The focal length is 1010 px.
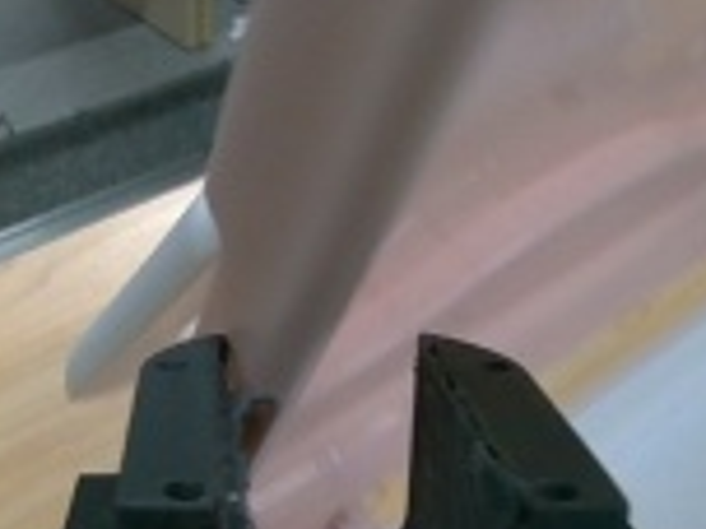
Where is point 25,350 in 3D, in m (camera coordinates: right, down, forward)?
(-0.128, 0.033, 0.380)

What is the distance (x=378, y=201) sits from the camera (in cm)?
9.2

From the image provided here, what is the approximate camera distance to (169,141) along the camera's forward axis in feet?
5.09

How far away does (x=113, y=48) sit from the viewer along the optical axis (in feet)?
5.73

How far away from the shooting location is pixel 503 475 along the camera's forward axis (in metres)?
0.08

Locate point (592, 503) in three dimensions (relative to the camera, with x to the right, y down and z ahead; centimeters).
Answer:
(1.8, 1.8, 7.7)

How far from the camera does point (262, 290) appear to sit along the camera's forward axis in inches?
4.16

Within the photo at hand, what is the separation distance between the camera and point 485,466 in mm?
83

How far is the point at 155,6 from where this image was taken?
1805mm

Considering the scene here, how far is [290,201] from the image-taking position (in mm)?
95

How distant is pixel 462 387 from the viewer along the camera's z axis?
0.10 metres
